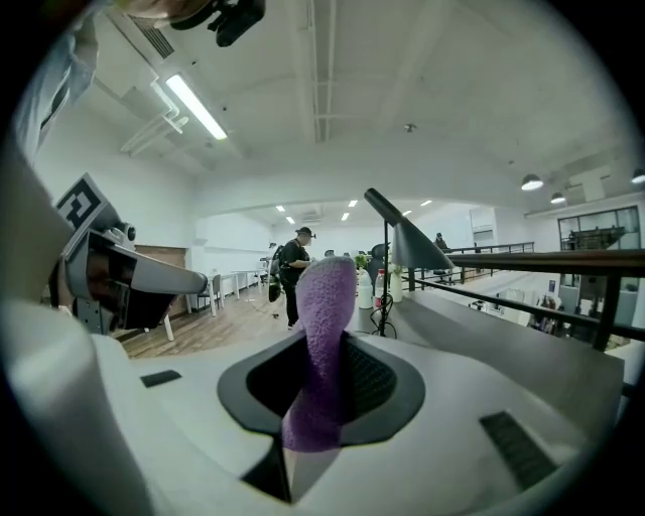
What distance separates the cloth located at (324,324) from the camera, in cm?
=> 9.2 cm
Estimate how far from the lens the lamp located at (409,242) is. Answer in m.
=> 0.315 m
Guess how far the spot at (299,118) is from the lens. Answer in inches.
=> 80.2 in
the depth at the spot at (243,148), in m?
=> 2.430 m
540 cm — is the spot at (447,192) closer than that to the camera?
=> yes
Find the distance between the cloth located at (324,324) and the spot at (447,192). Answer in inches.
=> 153.5 in
